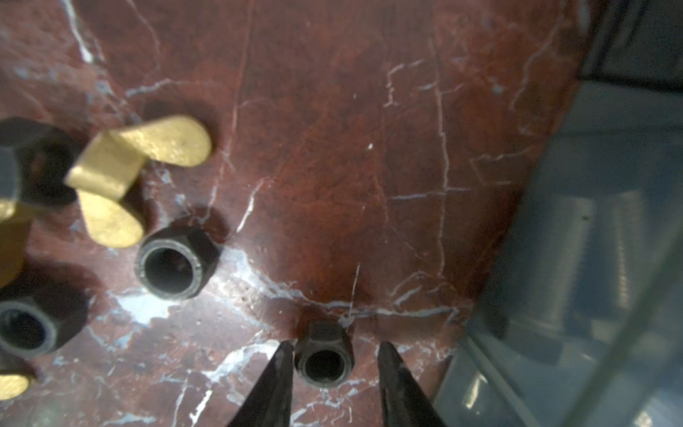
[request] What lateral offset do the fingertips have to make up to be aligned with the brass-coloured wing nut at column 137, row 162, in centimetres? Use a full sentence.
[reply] The side offset from the fingertips to the brass-coloured wing nut at column 137, row 162 works out to 5.6 cm to the left.
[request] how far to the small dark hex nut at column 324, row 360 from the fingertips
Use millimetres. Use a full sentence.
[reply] The gap between the jaw tips and the small dark hex nut at column 324, row 360 is about 6 mm.
